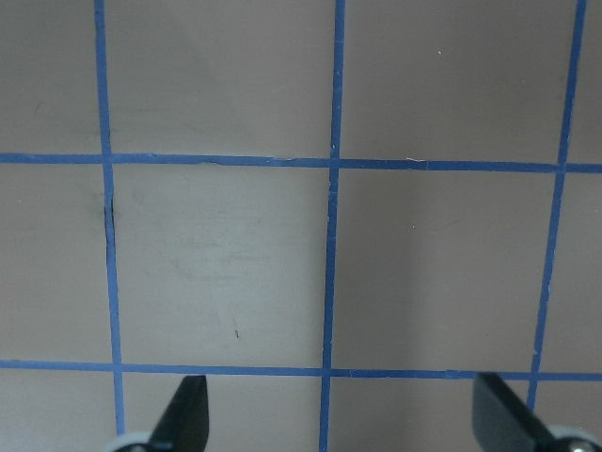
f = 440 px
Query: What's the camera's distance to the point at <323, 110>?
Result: 0.453 meters
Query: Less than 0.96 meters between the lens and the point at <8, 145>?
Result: yes
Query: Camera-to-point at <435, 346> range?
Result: 0.497 meters
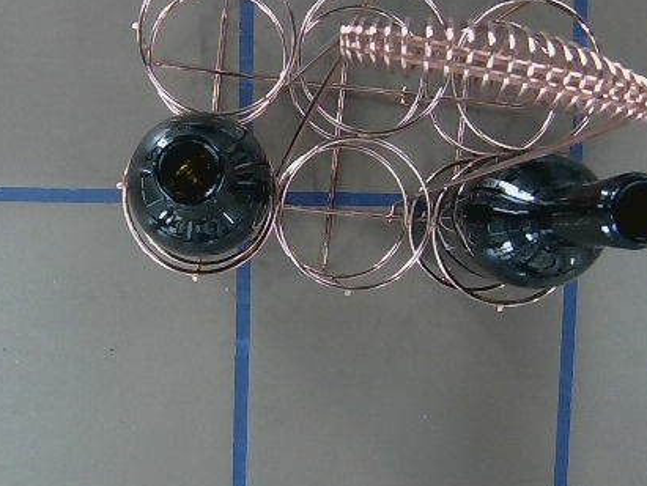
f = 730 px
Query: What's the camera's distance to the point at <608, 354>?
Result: 0.553 meters
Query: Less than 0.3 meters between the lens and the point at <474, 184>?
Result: no
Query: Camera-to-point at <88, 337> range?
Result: 0.508 meters
